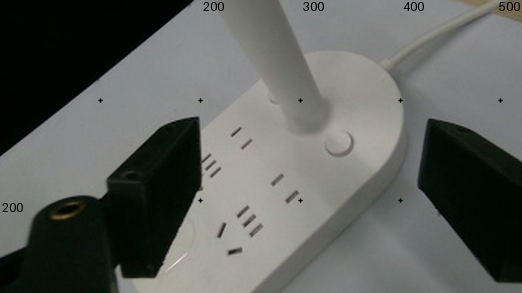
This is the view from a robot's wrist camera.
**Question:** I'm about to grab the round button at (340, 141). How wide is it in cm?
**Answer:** 1.4 cm

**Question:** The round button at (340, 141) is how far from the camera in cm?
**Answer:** 16.7 cm

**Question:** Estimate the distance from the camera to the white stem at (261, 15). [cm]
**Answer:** 11.6 cm

